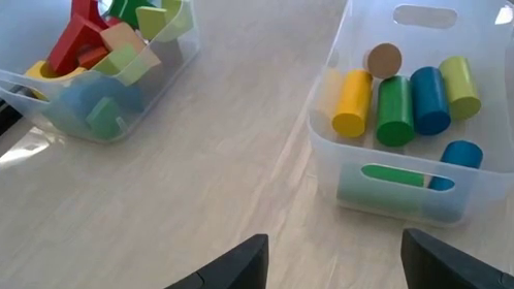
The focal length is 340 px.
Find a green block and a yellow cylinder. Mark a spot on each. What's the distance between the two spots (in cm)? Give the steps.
Green block: at (105, 120), depth ≈ 30.3 cm
Yellow cylinder: at (348, 123), depth ≈ 28.9 cm
Offset across the image ≈ 21.9 cm
Depth offset = 30.3 − 28.9 = 1.4 cm
Distance = √(offset across the image² + depth offset²) = √(21.9² + 1.4²) = 21.9 cm
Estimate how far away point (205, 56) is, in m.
0.39
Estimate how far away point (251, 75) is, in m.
0.36
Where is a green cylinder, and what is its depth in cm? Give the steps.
Location: (394, 113)
Edges: (378, 111), (412, 111)
Size in the image = 412 − 378 = 34 px
Actual size ≈ 2.8 cm
Distance from the camera = focal length × actual size ÷ size in the image = 340 × 2.8 ÷ 34 = 28.0 cm
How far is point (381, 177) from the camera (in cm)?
22.9
